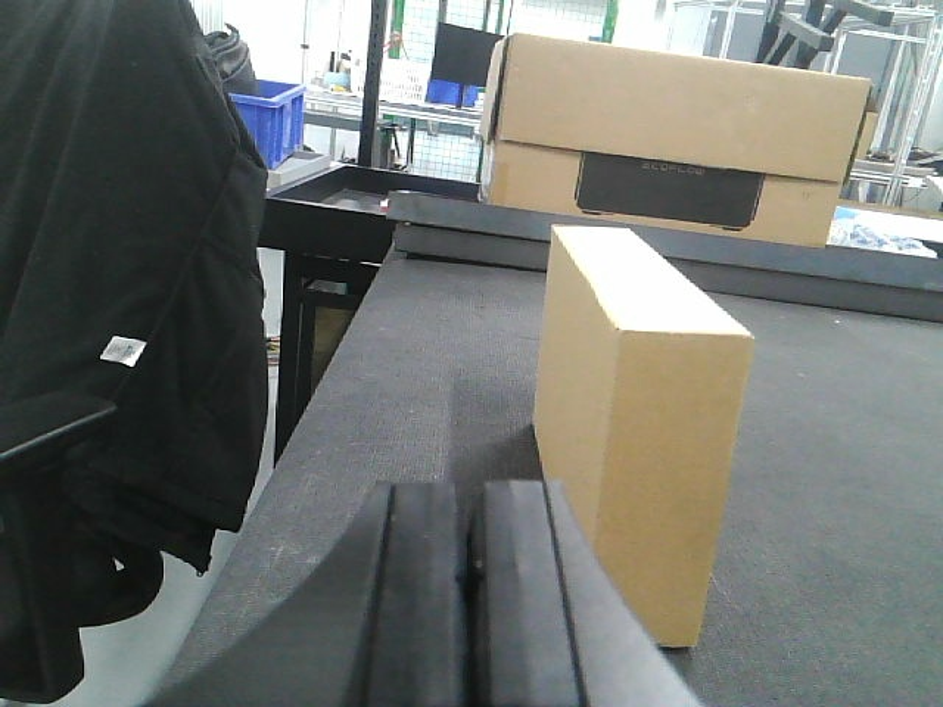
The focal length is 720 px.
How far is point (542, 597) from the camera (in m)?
0.082
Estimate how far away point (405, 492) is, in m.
0.103
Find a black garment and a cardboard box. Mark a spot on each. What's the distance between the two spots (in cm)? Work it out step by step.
Black garment: at (133, 173), depth ≈ 81.7 cm
Cardboard box: at (637, 136), depth ≈ 95.5 cm
Gap across the image ≈ 60.9 cm
Depth gap = 95.5 - 81.7 = 13.8 cm
Total distance = √(gap across the image² + depth gap²) = √(60.9² + 13.8²) = 62.4 cm
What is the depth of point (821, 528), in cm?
44.3
